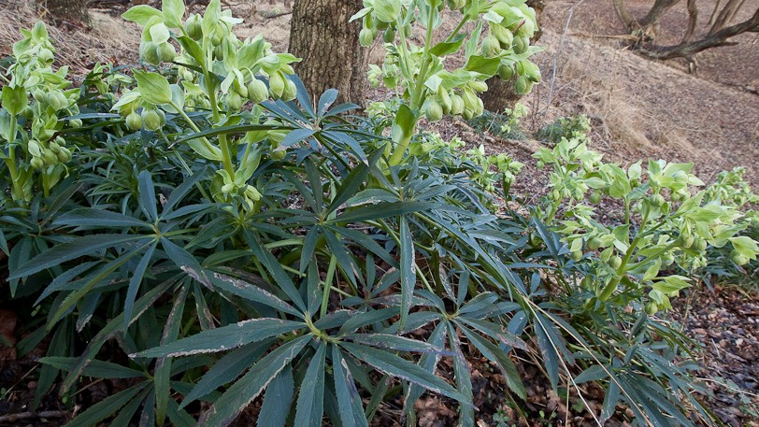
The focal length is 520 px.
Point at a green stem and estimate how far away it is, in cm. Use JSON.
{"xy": [418, 92], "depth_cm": 45.6}
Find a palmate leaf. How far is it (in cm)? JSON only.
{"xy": [225, 337], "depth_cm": 37.8}
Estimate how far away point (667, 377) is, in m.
0.58
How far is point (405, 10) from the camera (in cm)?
47.7
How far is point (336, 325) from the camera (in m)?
0.43
